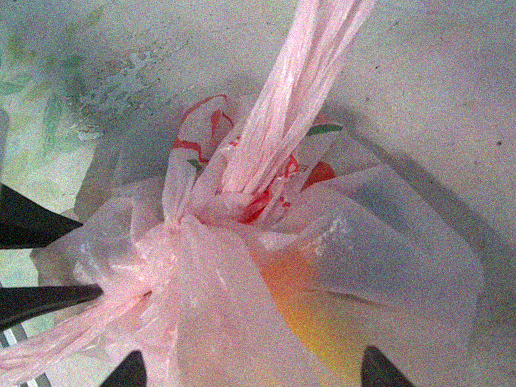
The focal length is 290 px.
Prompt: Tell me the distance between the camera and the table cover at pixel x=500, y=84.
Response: Roughly 22.5 cm.

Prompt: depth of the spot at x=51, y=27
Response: 33.6 cm.

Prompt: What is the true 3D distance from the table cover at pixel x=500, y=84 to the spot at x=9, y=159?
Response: approx 47.2 cm

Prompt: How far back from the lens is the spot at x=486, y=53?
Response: 23.1 cm, roughly.

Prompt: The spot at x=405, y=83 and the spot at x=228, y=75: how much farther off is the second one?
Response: 3.7 cm farther.

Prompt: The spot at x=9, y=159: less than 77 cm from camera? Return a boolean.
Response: true

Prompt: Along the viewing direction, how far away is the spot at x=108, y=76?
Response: The camera is 30.5 cm from the spot at x=108, y=76.

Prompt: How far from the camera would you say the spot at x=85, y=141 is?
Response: Maybe 29.6 cm.

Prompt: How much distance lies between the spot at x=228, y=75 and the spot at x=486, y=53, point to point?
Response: Roughly 20.8 cm in a straight line.

